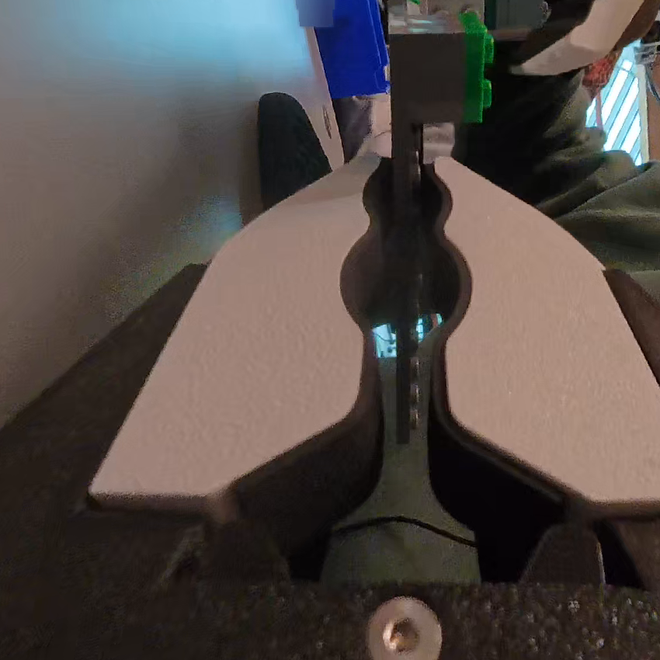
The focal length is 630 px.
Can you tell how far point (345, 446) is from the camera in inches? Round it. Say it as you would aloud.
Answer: Three inches.
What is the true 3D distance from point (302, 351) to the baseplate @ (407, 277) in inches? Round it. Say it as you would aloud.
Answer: Two inches.
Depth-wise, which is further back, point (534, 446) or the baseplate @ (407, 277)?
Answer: The baseplate @ (407, 277).
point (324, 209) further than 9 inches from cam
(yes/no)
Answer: No.
